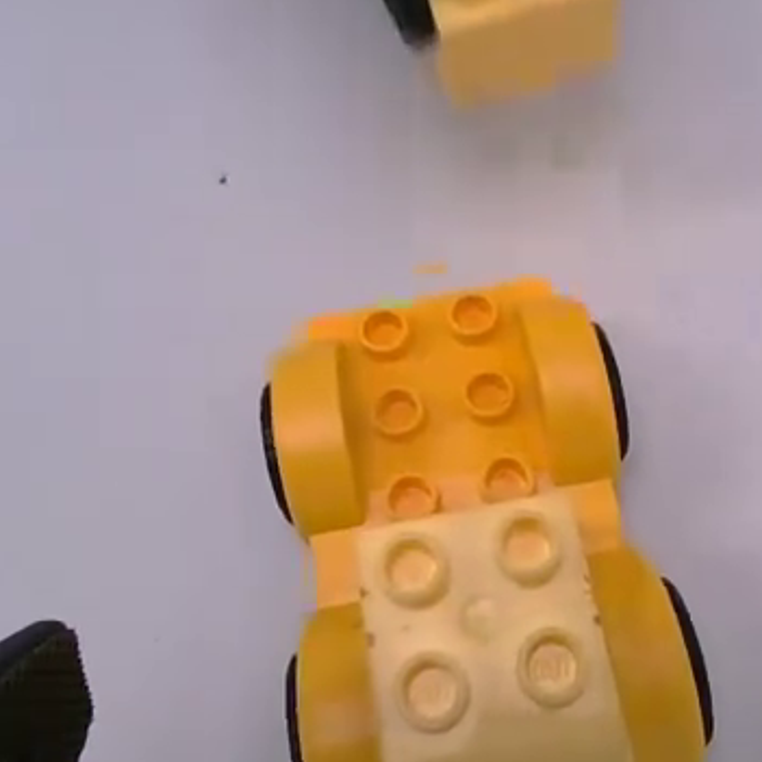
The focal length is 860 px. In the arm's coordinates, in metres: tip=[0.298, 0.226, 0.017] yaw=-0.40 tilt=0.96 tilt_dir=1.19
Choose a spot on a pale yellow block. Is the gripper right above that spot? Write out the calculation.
Pale yellow block: at (504, 734)
Spot straight below the gripper: (494, 688)
Offset right in the picture ~ 0.001 m
Offset up in the picture ~ -0.006 m
Picture right, in the arm's axes = (cos(yaw), sin(yaw)) = (cos(-0.40), sin(-0.40)) = (0.921, -0.389)
Picture up, in the arm's axes = (-sin(yaw), cos(yaw)) = (0.389, 0.921)
Move = offset right * picture right + offset up * picture up = 0.001 * (0.921, -0.389) + (-0.006) * (0.389, 0.921) = (-0.001, -0.006) m
New position = tip + move = (0.298, 0.226) + (-0.001, -0.006) = (0.297, 0.220) m
Distance to move = sqrt((-0.001)**2 + (-0.006)**2) = 0.006 m
Lined up (within 0.02 m)? 0.006 < 0.02, so yes
